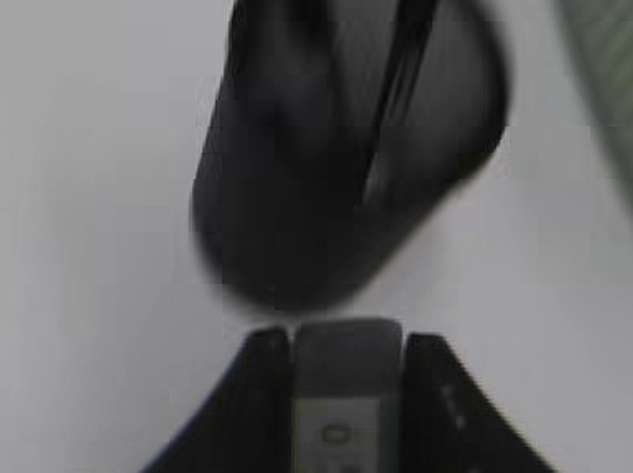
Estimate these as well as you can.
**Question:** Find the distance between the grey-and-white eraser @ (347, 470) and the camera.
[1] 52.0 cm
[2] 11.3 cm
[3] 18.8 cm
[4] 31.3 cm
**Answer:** 2

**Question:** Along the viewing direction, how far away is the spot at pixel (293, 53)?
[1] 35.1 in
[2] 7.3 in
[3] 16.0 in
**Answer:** 2

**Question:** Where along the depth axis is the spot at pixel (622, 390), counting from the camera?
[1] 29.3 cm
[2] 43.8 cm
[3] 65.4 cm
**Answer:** 1

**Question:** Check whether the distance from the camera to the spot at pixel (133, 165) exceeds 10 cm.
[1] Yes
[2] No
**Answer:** 1

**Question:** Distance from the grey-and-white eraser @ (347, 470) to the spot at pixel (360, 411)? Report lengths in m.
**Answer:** 0.009 m

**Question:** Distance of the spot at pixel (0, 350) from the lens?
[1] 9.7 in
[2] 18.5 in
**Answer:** 1

